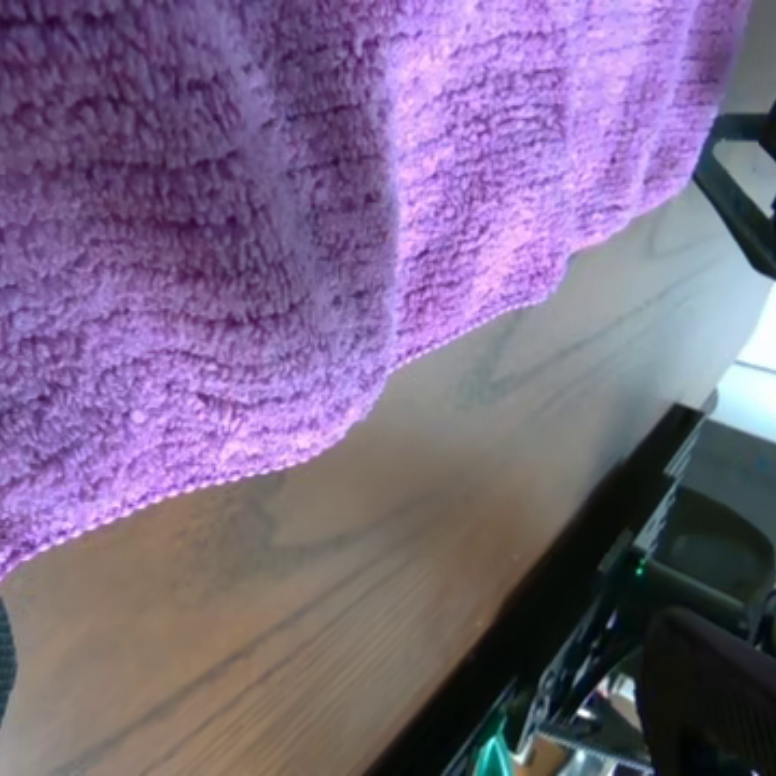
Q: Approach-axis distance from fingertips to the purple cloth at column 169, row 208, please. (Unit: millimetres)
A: 12 millimetres
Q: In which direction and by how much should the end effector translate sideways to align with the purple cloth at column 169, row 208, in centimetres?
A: left: 1.6 centimetres
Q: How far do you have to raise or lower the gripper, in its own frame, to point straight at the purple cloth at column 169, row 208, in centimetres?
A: up: 5.5 centimetres
